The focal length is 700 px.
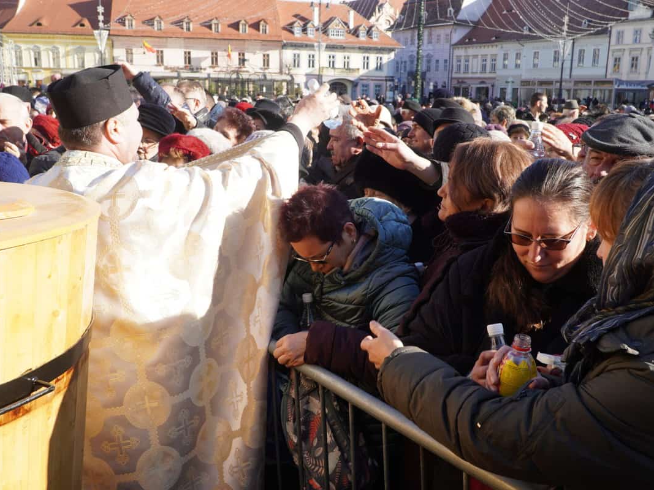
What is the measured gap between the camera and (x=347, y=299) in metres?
2.81

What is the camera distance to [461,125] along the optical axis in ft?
13.2

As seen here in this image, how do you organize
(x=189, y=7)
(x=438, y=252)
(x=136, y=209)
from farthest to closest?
(x=189, y=7), (x=438, y=252), (x=136, y=209)

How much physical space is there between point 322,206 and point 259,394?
2.53 ft

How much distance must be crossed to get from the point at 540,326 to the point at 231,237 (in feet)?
3.74

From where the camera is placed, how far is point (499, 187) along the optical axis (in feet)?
8.58

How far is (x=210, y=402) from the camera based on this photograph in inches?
105

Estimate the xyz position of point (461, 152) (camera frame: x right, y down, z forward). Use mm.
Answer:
(519, -357, 2708)

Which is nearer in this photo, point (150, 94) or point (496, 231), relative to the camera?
point (496, 231)

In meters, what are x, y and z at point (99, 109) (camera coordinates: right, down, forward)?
(-0.86, -0.51, 2.68)

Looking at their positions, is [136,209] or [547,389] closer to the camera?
[547,389]

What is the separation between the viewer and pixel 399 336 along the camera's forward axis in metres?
2.43

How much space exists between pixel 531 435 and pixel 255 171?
1531 mm

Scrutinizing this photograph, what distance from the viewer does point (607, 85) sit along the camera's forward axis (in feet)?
177

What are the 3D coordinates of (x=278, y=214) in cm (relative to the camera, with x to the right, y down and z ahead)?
(-19, -12, 275)

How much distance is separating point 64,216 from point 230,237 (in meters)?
0.93

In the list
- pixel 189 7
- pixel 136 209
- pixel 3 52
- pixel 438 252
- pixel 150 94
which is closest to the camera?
pixel 136 209

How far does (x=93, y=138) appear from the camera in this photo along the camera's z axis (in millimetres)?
2652

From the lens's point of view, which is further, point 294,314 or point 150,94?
point 150,94

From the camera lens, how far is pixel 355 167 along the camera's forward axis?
379 cm

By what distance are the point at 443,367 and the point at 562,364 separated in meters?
0.37

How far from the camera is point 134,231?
238 cm

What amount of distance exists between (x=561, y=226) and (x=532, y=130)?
8.28ft
